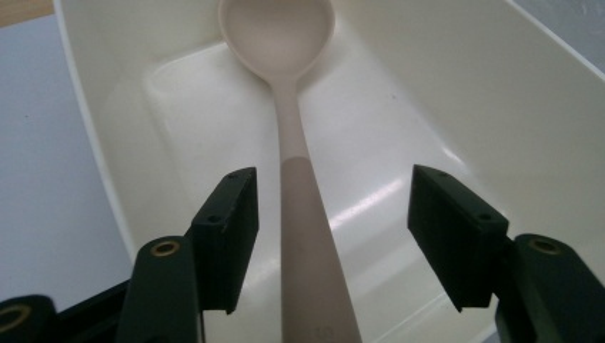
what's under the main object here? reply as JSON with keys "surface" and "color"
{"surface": "shallow plastic tray", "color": "off-white"}
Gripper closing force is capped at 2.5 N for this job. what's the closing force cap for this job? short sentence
The closing force is capped at 2.5 N.
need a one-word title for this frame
Spoon
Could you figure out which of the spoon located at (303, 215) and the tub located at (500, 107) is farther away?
The tub is further away.
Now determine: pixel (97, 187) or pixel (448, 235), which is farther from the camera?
Farther: pixel (97, 187)
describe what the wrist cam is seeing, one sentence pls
A beige spoon lies in an off-white plastic tray, with the black gripper fingers open on either side of its handle.
